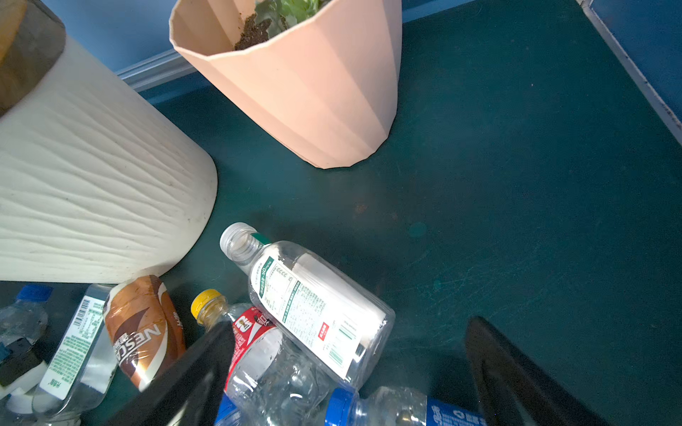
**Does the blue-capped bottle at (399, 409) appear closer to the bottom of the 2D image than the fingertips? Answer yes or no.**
yes

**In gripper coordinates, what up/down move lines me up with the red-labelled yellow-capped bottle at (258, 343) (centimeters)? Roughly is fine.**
11 down

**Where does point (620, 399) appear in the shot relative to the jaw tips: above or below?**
below

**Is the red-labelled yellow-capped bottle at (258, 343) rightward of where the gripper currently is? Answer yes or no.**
no

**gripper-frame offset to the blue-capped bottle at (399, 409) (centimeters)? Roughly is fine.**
4 right, then 11 down, then 2 forward

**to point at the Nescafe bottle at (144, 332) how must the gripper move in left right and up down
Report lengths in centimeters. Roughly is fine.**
20 left, then 14 down

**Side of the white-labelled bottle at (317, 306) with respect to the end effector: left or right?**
left

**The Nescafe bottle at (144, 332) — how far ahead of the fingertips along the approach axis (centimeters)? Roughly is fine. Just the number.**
10

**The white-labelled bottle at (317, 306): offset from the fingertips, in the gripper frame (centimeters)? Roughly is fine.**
2 left, then 7 down, then 7 forward

